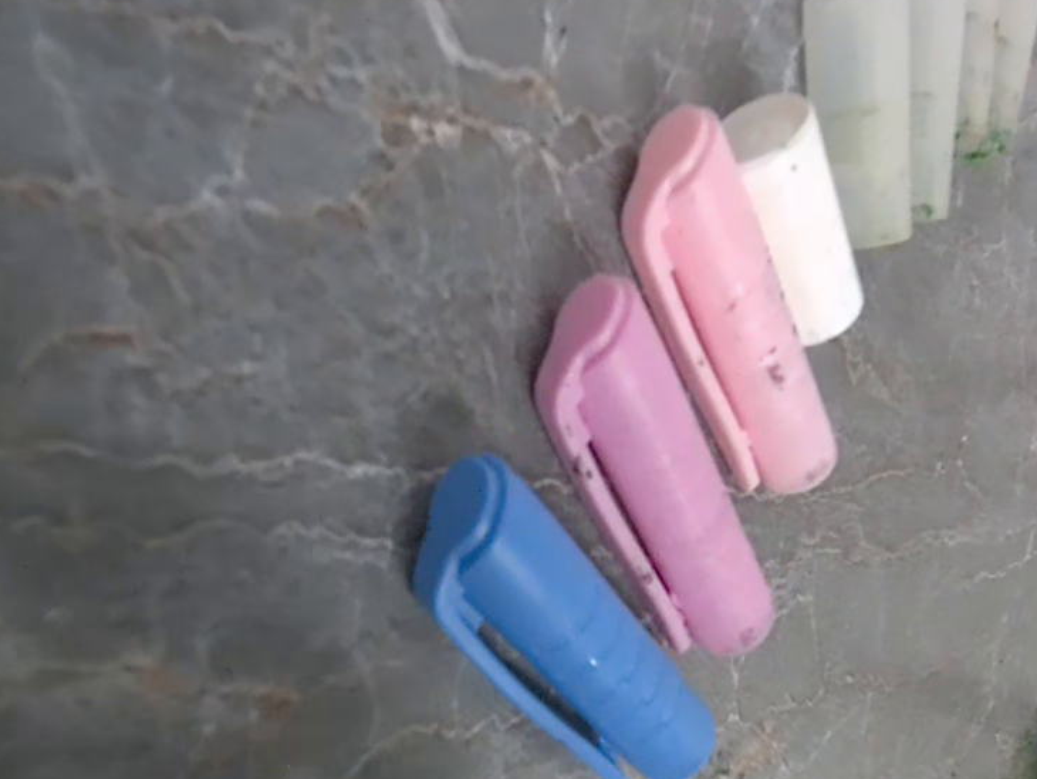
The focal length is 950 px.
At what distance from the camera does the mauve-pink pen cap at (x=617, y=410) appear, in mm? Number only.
112
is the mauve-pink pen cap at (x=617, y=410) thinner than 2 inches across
Yes
